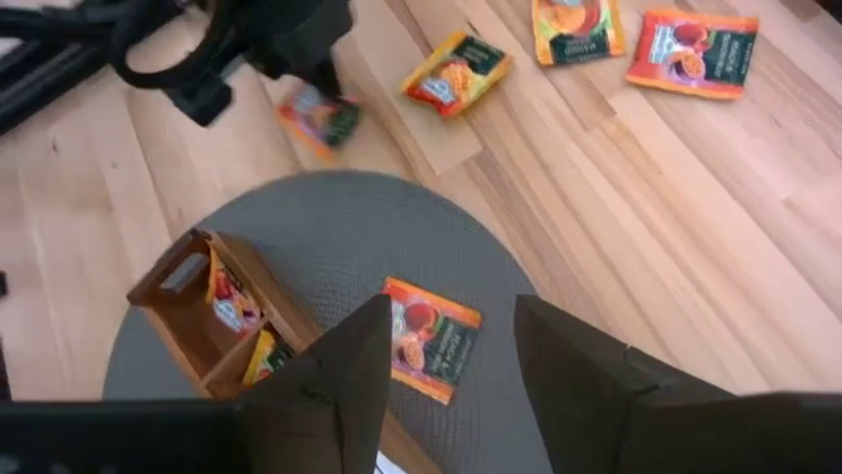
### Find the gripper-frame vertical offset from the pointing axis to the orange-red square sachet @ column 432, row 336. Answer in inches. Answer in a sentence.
In the end effector's frame, the vertical correction needed to align with the orange-red square sachet @ column 432, row 336 is 4.5 inches down.

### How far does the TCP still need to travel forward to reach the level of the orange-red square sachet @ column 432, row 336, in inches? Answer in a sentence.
Along the tool axis, the orange-red square sachet @ column 432, row 336 sits beyond the tool tip by 6.4 inches.

